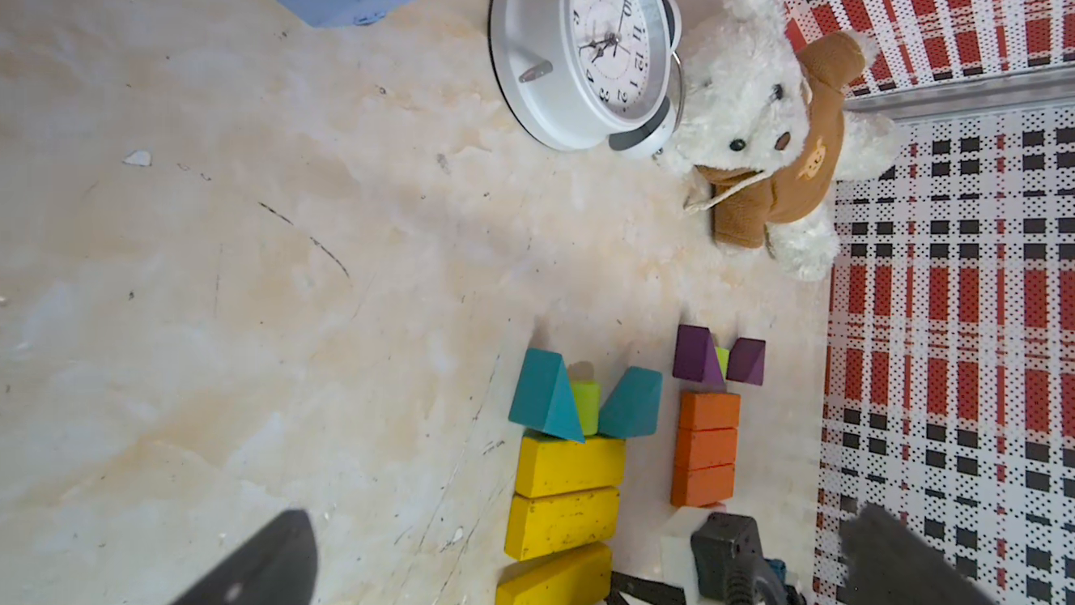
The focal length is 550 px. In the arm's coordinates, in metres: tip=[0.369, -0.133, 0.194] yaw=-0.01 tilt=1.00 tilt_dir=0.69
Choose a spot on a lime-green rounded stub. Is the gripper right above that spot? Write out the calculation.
Lime-green rounded stub: pixel (586, 406)
Where the gripper would land: (221, 407)
Error right in the picture ≈ 0.202 m
Error up in the picture ≈ -0.027 m
Picture right, in the arm's axes = (cos(yaw), sin(yaw)) = (cos(-0.01), sin(-0.01)) = (1.000, -0.010)
Picture up, in the arm's axes = (-sin(yaw), cos(yaw)) = (0.010, 1.000)
Move = error right · picture right + error up · picture up = 0.202 · (1.000, -0.010) + (-0.027) · (0.010, 1.000) = (0.202, -0.029) m
New position = tip + move = (0.369, -0.133) + (0.202, -0.029) = (0.571, -0.162) m
Length of the move = √(0.202² + (-0.029)²) = 0.204 m
Lined up (within 0.02 m)? 0.204 ≥ 0.02, so no
